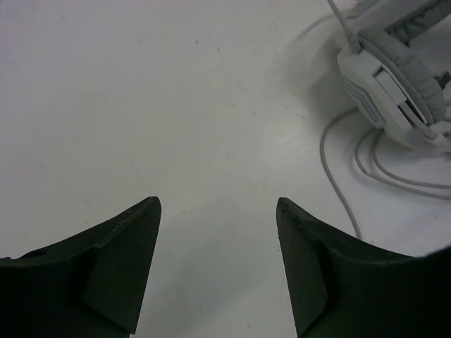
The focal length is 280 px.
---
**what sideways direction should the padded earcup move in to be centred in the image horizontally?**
left

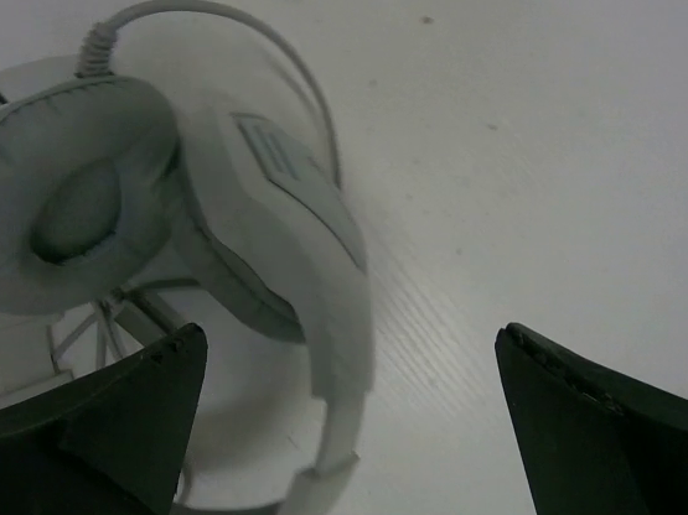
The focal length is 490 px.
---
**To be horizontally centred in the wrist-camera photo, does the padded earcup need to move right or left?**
right

